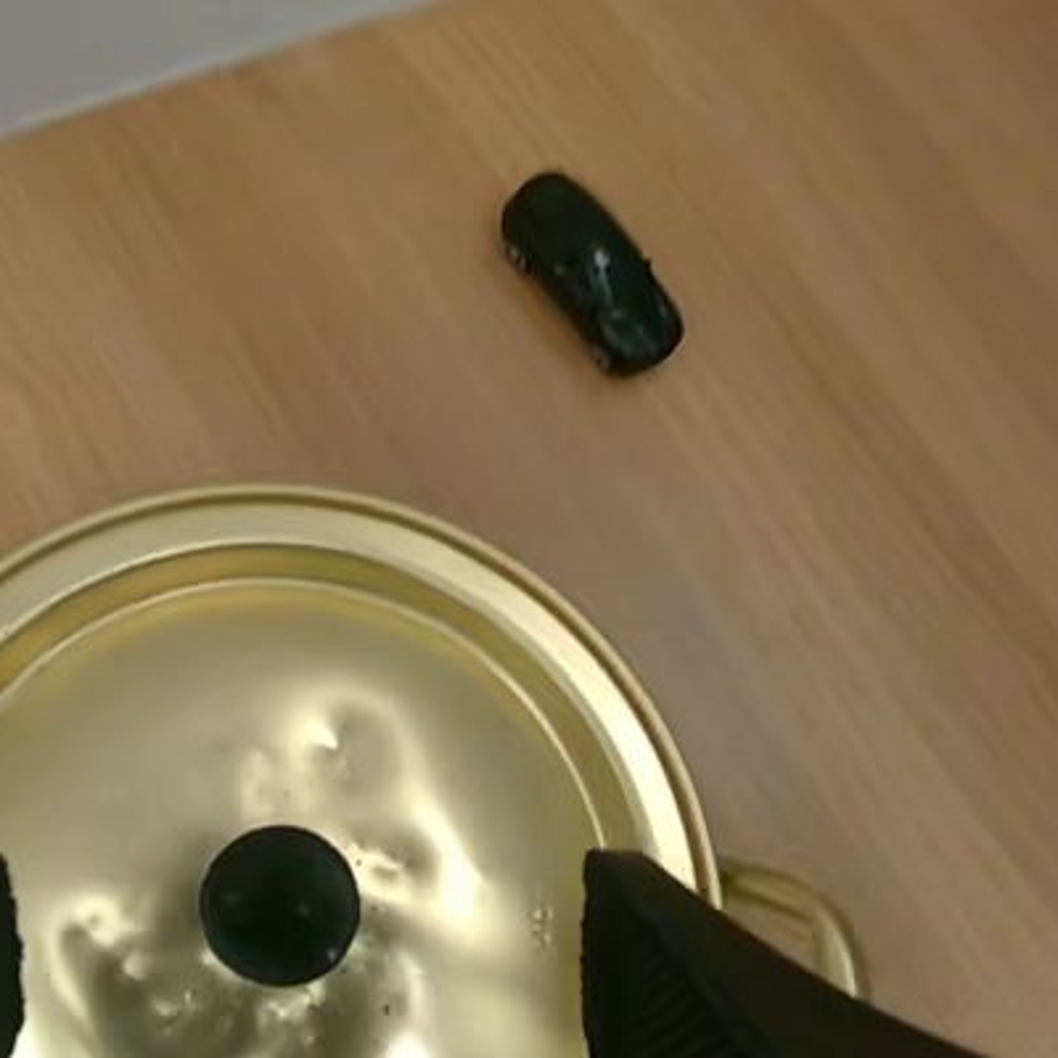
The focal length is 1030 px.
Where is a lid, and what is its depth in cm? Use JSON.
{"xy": [292, 755], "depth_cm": 19.7}
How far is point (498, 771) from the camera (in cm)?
20.5
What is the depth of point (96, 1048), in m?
0.17
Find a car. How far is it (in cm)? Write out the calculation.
Position in the image: (562, 239)
Edges: (521, 189), (663, 360)
Size in the image = sqrt((663 - 521)^2 + (360 - 189)^2) = 222 px
Actual size ≈ 6.7 cm
Depth = focal length * actual size / size in the image = 1030 * 6.7 / 222 = 31.1 cm
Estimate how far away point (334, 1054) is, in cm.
18.0
